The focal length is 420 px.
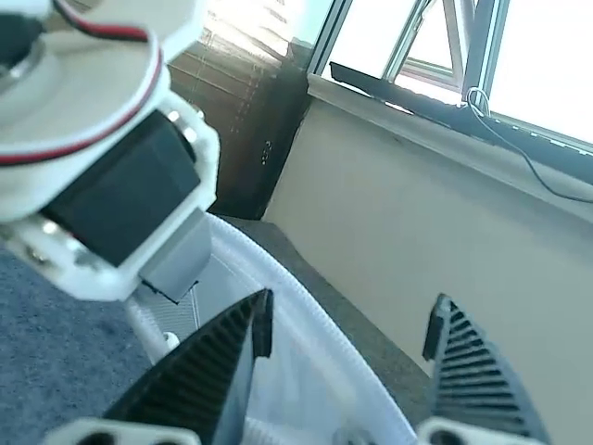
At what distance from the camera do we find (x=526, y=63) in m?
0.759

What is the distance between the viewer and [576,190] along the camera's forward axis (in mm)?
456

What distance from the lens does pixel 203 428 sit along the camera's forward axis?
78mm

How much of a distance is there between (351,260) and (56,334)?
1.451ft

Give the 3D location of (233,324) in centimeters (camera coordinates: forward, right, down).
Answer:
(10.9, -2.0, 2.7)

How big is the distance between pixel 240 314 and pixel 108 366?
1.091 feet

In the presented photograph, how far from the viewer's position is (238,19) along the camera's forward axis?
2.187 ft

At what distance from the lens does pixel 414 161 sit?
0.637 metres

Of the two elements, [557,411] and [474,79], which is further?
[474,79]

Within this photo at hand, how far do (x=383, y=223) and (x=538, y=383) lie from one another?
0.978ft

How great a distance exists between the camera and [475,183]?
56.6 centimetres

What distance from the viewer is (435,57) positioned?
806 mm

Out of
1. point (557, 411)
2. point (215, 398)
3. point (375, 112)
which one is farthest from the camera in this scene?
point (375, 112)

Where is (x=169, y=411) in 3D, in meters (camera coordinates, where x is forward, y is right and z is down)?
(0.080, -0.026, 0.036)

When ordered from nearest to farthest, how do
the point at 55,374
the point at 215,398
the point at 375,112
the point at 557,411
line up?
the point at 215,398, the point at 55,374, the point at 557,411, the point at 375,112

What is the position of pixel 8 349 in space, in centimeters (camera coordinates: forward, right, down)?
(35.1, -25.2, 10.7)

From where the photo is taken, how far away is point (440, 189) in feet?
1.975

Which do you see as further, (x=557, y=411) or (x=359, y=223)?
(x=359, y=223)

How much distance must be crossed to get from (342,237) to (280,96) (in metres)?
0.291

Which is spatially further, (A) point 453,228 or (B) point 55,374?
(A) point 453,228

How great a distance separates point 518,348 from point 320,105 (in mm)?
536

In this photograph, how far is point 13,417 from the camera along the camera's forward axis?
30.3 centimetres

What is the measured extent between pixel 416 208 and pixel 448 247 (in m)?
0.078
